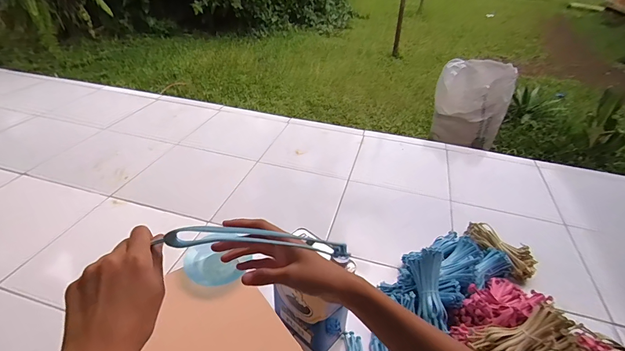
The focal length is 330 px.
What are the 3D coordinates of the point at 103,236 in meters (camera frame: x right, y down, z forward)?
(-0.672, 0.195, 1.075)

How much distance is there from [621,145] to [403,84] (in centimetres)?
141.9

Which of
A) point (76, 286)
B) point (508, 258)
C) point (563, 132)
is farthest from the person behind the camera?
point (563, 132)

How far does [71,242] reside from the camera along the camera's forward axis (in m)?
1.049

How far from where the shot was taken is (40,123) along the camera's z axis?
5.214ft

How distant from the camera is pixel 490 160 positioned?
1463mm

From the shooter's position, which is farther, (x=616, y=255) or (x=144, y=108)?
(x=144, y=108)

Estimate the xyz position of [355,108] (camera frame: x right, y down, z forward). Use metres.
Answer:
(0.309, -0.483, 2.389)

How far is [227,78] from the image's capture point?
2.571m

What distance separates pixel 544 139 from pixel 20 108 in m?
2.806

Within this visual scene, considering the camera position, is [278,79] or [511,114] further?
[278,79]

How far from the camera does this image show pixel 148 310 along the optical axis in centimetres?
27.8

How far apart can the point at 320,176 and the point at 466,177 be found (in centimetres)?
70.7

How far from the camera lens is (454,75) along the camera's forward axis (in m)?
1.737

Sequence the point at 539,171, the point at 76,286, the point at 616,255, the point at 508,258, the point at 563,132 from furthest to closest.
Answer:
the point at 563,132 → the point at 539,171 → the point at 616,255 → the point at 508,258 → the point at 76,286

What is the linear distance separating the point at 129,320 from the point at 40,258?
1.011 m

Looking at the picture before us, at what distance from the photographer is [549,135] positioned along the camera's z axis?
1951 millimetres

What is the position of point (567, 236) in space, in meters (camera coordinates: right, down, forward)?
(0.864, 0.207, 1.133)

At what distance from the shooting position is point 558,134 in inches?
75.92

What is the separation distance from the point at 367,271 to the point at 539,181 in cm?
95.1

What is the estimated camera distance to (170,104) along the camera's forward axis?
1.745 meters

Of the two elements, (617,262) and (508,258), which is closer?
(508,258)

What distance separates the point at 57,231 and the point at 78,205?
0.104 m
